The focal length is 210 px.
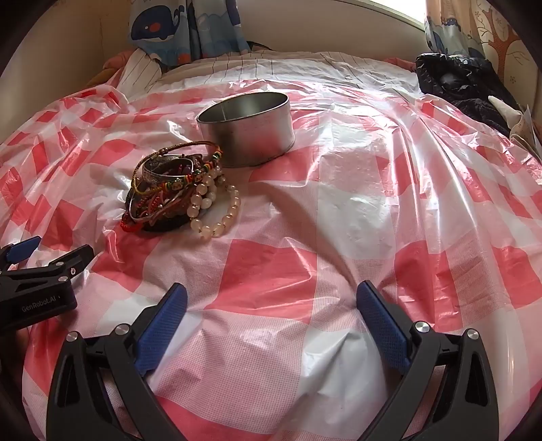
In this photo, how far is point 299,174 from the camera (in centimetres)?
16.7

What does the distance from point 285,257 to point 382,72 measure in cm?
91.2

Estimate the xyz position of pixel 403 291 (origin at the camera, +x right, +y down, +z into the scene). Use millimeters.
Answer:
(73, 35, 96)

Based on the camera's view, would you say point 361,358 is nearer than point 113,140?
Yes

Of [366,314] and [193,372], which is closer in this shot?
[193,372]

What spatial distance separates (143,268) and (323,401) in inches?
5.22

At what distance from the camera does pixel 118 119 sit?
25.1cm

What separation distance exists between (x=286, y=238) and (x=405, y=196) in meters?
0.098

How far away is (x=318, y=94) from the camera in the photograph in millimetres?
336

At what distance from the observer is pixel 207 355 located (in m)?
0.074

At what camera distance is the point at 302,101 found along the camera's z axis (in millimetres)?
290

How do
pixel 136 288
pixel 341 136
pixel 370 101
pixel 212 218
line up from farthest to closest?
pixel 370 101 > pixel 341 136 > pixel 212 218 > pixel 136 288

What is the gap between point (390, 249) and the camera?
0.381 ft

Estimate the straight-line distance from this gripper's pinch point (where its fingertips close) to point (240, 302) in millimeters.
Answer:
34

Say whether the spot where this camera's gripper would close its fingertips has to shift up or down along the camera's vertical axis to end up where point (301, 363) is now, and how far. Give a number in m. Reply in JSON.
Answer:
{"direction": "down", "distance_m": 0.019}

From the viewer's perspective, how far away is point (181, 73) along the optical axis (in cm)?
58.3

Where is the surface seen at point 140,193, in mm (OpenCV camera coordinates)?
(-103, -27, 139)

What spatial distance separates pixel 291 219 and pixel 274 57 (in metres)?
0.896

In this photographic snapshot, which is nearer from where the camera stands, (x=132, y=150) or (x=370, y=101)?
(x=132, y=150)

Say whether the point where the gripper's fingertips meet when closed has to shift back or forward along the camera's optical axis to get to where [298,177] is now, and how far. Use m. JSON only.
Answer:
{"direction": "forward", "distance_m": 0.034}

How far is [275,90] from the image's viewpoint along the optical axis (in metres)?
0.348

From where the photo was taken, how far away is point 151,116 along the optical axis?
0.243 meters

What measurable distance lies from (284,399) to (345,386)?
2.8 centimetres

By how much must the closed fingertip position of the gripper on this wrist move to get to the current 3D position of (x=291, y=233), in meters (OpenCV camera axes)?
(0.011, -0.033, 0.010)

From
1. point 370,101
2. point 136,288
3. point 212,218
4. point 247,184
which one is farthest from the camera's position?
point 370,101

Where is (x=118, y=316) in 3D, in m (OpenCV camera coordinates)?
(-0.094, 0.054, 0.093)

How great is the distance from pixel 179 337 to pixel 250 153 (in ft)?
0.523
